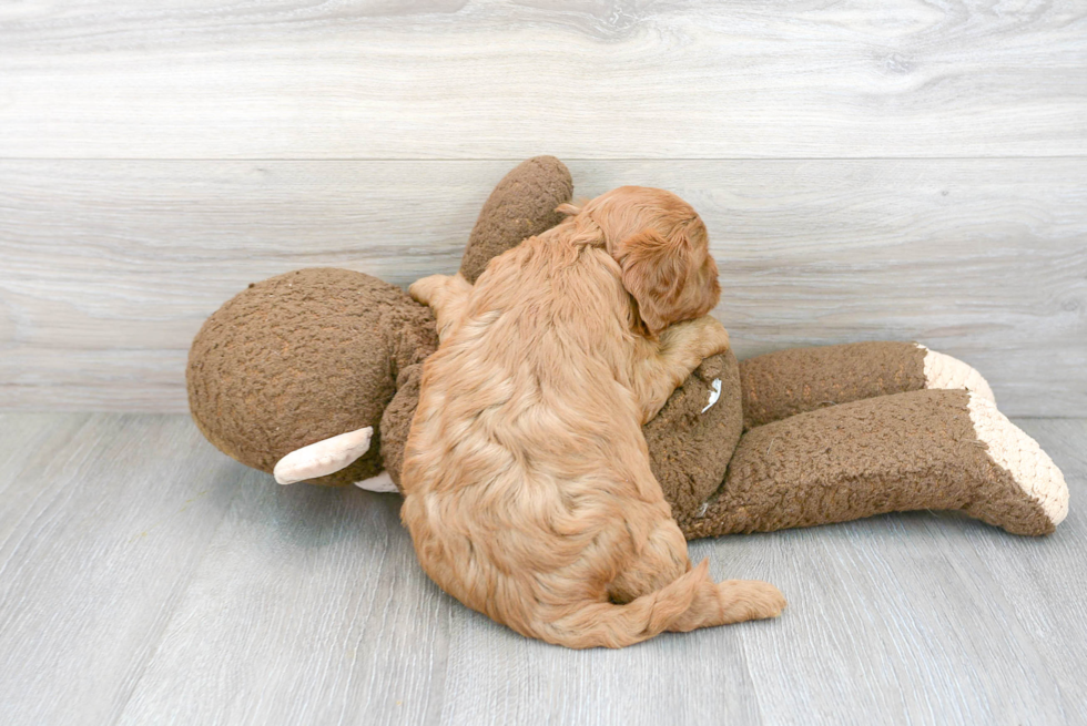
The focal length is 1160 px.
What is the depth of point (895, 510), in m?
0.809
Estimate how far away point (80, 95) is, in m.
0.857
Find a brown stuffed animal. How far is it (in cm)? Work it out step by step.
Pixel: (713, 476)
Endpoints: (194, 343), (1059, 476)
Apparent size = √((1059 − 194)² + (476 − 343)²) = 875 px
Real size ≈ 59.9 cm
Distance = focal length × real size ÷ apparent size = 1160 × 59.9 ÷ 875 = 79.4 cm
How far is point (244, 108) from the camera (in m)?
0.851
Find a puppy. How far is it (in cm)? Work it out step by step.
Pixel: (567, 429)
Endpoints: (554, 642), (593, 200)
Apparent size = √((593 − 554)² + (642 − 200)²) = 444 px
Real size ≈ 27.1 cm
Distance = focal length × real size ÷ apparent size = 1160 × 27.1 ÷ 444 = 70.8 cm
